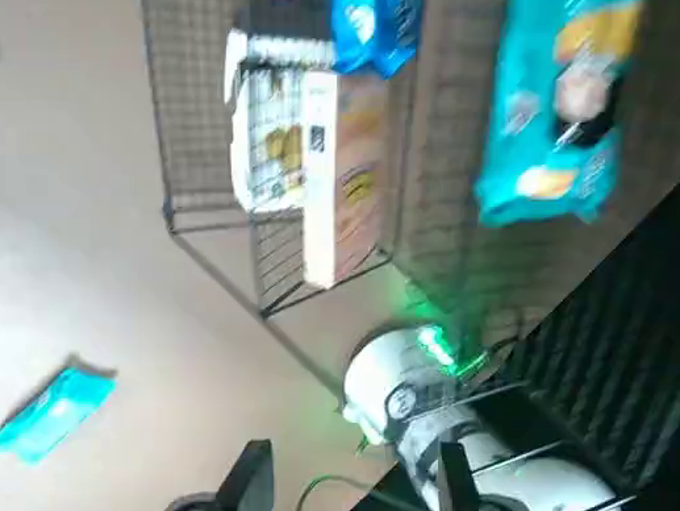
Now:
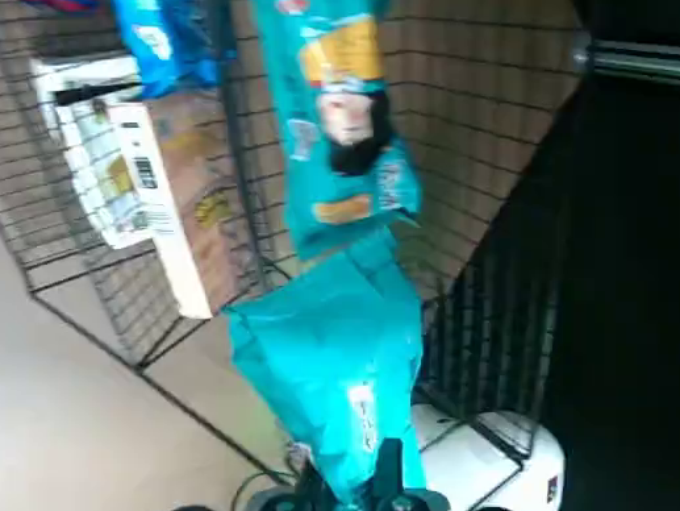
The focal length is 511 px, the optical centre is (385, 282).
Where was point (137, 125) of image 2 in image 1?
[324, 92]
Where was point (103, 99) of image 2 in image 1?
[280, 72]
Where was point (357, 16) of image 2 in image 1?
[626, 3]
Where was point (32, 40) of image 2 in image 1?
[235, 13]
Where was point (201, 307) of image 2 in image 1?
[325, 275]
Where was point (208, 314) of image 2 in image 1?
[327, 284]
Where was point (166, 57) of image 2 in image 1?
[364, 40]
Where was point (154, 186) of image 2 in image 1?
[322, 150]
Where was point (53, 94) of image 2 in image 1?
[238, 62]
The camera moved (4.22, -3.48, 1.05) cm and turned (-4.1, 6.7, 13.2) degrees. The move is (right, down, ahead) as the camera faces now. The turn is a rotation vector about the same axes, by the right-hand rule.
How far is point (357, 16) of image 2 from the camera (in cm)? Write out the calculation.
Same point in image 1: (626, 3)
Lens distortion: small
With the camera's turn undone = (626, 3) rotated by (4.1, -6.7, -13.2) degrees = (493, -76)
Shift in x = 493 - 357 = 136 px
Pixels from centre = 493 - 385 = 108 px
Depth = (focal length * move right - pixels from centre * move ahead) / shift = (511 * 4.22 - 108 * 1.05) / 136 = (2156.42 - 113.4) / 136 = 2043.02 / 136 = 15.0 cm
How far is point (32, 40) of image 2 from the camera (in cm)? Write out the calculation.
Same point in image 1: (235, 13)
Lens distortion: small
With the camera's turn undone = (235, 13) rotated by (4.1, -6.7, -13.2) degrees = (92, 2)
Shift in x = 92 - 32 = 60 px
Pixels from centre = 92 - 385 = -293 px
Depth = (focal length * move right - pixels from centre * move ahead) / shift = (511 * 4.22 - (-293) * 1.05) / 60 = (2156.42 - (-307.65)) / 60 = 2464.07 / 60 = 41.1 cm
